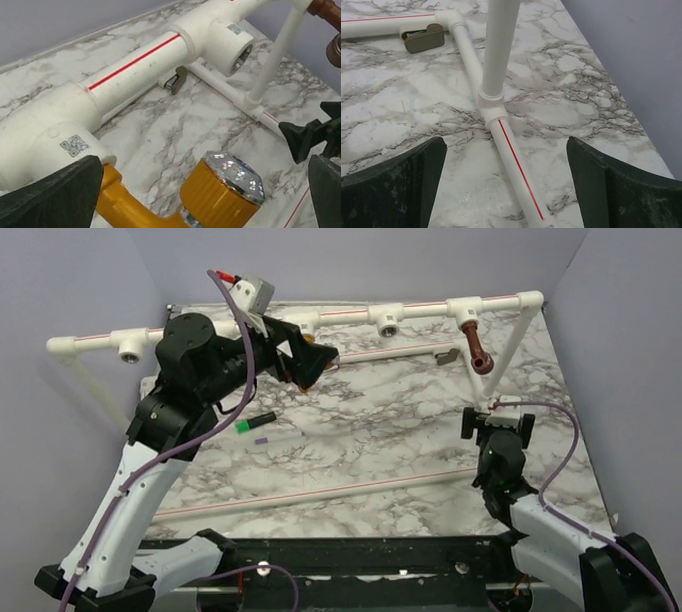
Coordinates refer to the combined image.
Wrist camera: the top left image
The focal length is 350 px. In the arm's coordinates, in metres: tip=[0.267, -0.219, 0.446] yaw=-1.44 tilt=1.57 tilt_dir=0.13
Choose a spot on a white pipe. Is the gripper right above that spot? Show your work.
White pipe: at (138, 62)
Where the gripper would land: (194, 189)
Gap right in the image: about -0.040 m
Gap up in the image: about 0.094 m
Image right, in the arm's axes = (cos(yaw), sin(yaw)) = (cos(-1.44), sin(-1.44)) = (0.130, -0.991)
Image up, in the arm's axes = (-sin(yaw), cos(yaw)) = (0.991, 0.130)
Move = gap right * image right + gap up * image up = -0.040 * (0.130, -0.991) + 0.094 * (0.991, 0.130) = (0.088, 0.052) m
Target = tip + move = (0.267, -0.219) + (0.088, 0.052) = (0.355, -0.167) m
Length of the move = sqrt(0.088^2 + 0.052^2) = 0.102 m
Lined up (within 0.02 m)? 0.102 >= 0.02, so no
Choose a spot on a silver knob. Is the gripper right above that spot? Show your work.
Silver knob: at (234, 173)
Where the gripper would land: (194, 189)
Gap right in the image: about 0.017 m
Gap up in the image: about 0.005 m
Image right, in the arm's axes = (cos(yaw), sin(yaw)) = (cos(-1.44), sin(-1.44)) = (0.130, -0.991)
Image up, in the arm's axes = (-sin(yaw), cos(yaw)) = (0.991, 0.130)
Move = gap right * image right + gap up * image up = 0.017 * (0.130, -0.991) + 0.005 * (0.991, 0.130) = (0.007, -0.016) m
Target = tip + move = (0.267, -0.219) + (0.007, -0.016) = (0.274, -0.235) m
Length of the move = sqrt(0.007^2 + (-0.016)^2) = 0.017 m
Lined up (within 0.02 m)? 0.017 < 0.02, so yes
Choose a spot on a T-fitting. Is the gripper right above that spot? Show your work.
T-fitting: at (31, 147)
Where the gripper would land: (194, 189)
Gap right in the image: about -0.082 m
Gap up in the image: about 0.020 m
Image right, in the arm's axes = (cos(yaw), sin(yaw)) = (cos(-1.44), sin(-1.44)) = (0.130, -0.991)
Image up, in the arm's axes = (-sin(yaw), cos(yaw)) = (0.991, 0.130)
Move = gap right * image right + gap up * image up = -0.082 * (0.130, -0.991) + 0.020 * (0.991, 0.130) = (0.009, 0.084) m
Target = tip + move = (0.267, -0.219) + (0.009, 0.084) = (0.276, -0.135) m
Length of the move = sqrt(0.009^2 + 0.084^2) = 0.084 m
Lined up (within 0.02 m)? 0.084 >= 0.02, so no
